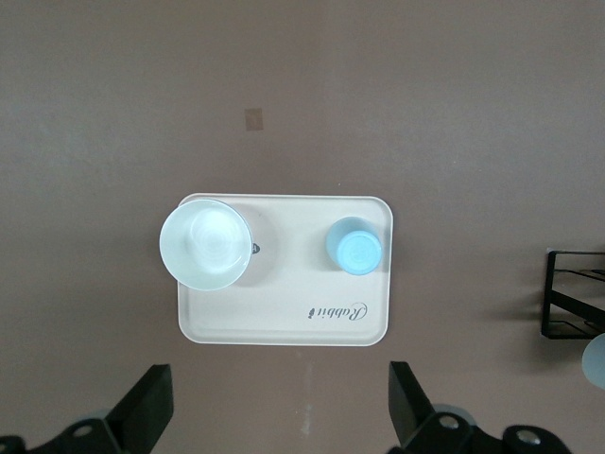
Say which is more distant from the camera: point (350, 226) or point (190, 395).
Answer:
Point (190, 395)
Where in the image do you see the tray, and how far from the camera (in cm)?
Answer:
(285, 323), 54.5 cm
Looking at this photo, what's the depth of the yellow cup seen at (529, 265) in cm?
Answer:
Not in the image
